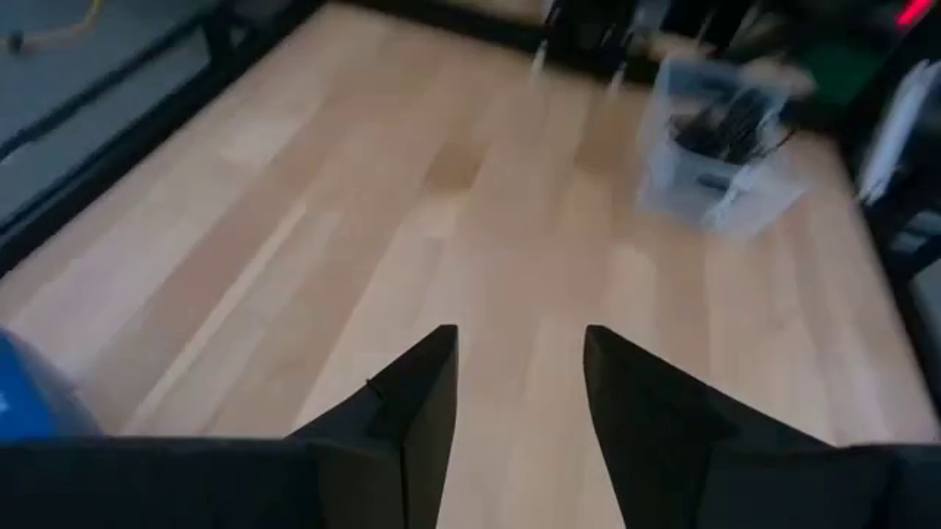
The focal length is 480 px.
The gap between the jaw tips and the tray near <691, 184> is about 0.41 m.
